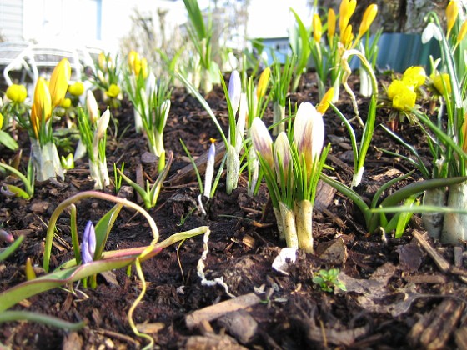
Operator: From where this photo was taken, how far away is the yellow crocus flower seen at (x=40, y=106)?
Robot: ~59.0cm
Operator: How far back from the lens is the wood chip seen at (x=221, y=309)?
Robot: ~38.2cm
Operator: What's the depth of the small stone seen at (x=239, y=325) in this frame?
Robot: ~36.4cm
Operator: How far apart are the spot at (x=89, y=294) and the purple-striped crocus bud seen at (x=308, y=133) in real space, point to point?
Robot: ~16.8cm
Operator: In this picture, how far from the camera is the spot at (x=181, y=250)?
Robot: ~45.8cm
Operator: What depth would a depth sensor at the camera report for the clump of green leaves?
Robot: ~39.0cm
